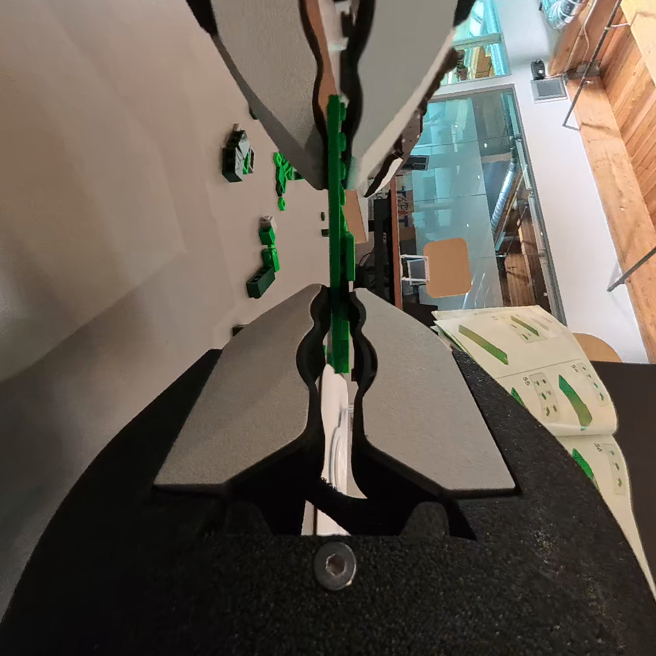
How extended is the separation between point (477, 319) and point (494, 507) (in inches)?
16.46

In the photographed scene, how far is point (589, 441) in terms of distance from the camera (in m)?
0.41

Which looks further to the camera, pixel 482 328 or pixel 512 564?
pixel 482 328

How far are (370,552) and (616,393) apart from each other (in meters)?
0.53

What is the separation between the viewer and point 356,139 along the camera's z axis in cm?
10.8

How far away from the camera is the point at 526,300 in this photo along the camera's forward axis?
4.05 metres

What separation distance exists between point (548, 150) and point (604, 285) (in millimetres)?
1928

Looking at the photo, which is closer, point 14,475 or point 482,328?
point 14,475

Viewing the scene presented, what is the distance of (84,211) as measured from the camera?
116 millimetres

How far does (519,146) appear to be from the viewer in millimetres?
4630

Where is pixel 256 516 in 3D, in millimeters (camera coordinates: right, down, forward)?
(-11, 30, 59)

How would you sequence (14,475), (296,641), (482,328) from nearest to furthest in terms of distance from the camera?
(296,641) < (14,475) < (482,328)

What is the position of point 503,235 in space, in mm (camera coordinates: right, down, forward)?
(2211, -1171, 4380)

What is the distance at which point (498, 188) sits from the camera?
14.933 ft

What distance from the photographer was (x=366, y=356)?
9.5 cm

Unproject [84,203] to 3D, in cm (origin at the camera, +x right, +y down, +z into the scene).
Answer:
(-7.7, -4.0, 11.6)

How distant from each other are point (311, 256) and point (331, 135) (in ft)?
0.92

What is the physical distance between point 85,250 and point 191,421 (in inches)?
3.01

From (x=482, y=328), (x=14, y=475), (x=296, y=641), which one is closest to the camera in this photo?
(x=296, y=641)

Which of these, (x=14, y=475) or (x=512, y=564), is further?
(x=14, y=475)

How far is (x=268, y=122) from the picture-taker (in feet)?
0.35

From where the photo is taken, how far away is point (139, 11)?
0.14m

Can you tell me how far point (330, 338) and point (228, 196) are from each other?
12.3 centimetres
